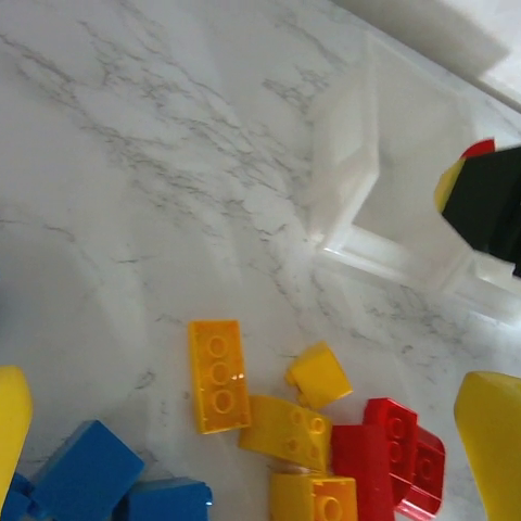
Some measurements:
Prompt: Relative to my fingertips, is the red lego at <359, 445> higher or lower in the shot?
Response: Lower.

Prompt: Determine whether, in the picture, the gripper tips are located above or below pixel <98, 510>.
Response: Above.

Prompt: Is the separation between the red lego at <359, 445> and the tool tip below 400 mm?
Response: Yes.

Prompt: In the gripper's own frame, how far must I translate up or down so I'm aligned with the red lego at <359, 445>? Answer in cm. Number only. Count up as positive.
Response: -16.2

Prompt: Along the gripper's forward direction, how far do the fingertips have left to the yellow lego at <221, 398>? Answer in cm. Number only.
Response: 10.7

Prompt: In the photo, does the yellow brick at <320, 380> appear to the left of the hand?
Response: No.

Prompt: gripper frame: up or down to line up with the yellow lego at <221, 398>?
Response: down

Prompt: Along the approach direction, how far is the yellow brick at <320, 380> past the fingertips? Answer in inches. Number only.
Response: 5.2

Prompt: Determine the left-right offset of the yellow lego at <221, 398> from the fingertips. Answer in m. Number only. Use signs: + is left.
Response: 0.012

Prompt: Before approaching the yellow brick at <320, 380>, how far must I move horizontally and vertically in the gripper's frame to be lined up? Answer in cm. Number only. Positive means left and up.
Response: (-5.0, -13.0)

